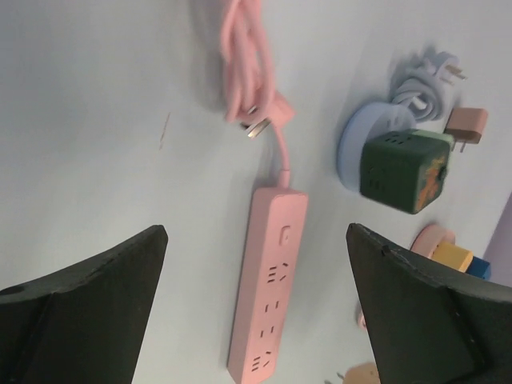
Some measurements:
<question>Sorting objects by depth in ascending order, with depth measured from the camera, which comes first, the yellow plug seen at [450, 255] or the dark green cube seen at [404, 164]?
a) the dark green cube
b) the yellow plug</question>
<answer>a</answer>
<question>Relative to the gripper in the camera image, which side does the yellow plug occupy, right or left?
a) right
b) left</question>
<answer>a</answer>
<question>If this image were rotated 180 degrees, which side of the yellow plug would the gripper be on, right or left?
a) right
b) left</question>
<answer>a</answer>
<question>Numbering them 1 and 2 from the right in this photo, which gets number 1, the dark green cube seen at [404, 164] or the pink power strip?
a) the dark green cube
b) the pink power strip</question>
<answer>a</answer>
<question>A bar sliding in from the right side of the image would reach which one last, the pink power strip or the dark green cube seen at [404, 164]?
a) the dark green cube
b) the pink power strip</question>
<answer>b</answer>
